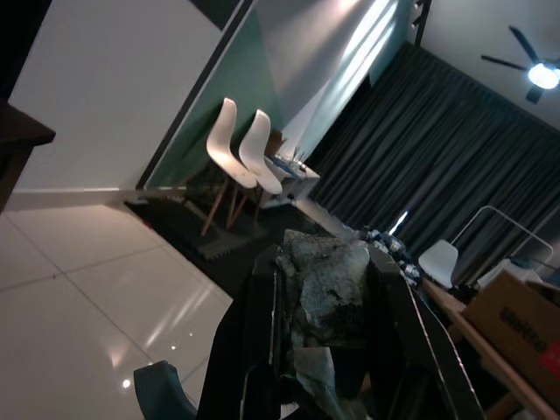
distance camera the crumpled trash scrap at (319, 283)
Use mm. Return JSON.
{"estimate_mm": 85}
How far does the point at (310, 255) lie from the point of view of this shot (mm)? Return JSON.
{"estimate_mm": 92}
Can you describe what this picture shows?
A gripper holds a crumpled, greyish piece of material in a dim room with a shiny tiled floor, white chairs, dark curtains and a ceiling fan.
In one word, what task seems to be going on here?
Cleaning
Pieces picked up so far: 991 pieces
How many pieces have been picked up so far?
991 pieces
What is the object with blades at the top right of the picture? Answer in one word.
Fan
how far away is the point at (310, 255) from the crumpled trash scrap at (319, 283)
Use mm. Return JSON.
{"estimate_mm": 9}
